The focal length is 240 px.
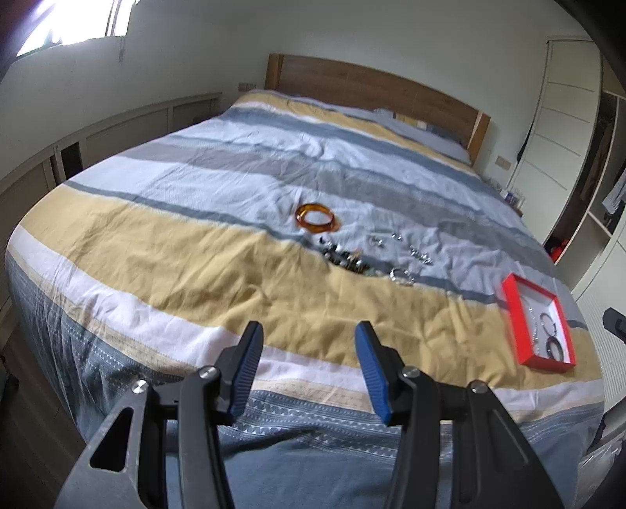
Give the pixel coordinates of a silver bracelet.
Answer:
(401, 276)

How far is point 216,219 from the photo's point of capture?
372 millimetres

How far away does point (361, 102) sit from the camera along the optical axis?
152.0 centimetres

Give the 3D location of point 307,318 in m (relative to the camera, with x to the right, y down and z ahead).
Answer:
(-0.003, 0.062, 0.270)

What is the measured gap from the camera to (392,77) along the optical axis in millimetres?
1342

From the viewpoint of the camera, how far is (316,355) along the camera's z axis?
0.790ft

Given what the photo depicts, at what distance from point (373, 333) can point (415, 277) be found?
0.306 m

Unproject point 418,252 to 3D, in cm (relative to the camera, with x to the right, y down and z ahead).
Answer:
(20.9, -2.1, 43.3)

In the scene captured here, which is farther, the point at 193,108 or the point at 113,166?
the point at 193,108

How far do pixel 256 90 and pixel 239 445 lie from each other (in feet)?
6.077

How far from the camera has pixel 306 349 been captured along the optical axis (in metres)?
0.242

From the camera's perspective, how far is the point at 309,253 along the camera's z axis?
1.169 ft

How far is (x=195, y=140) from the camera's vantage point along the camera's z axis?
2.258 feet

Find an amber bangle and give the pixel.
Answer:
[315,214]

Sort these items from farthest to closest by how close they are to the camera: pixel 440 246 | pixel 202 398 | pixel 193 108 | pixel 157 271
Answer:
pixel 193 108, pixel 440 246, pixel 157 271, pixel 202 398

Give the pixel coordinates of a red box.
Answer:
(522, 327)

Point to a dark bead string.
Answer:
[344,257]

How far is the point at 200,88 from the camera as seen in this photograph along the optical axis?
55.08 inches

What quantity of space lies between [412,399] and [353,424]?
0.143m

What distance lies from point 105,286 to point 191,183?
0.974ft

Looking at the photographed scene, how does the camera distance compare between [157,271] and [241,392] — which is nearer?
[241,392]
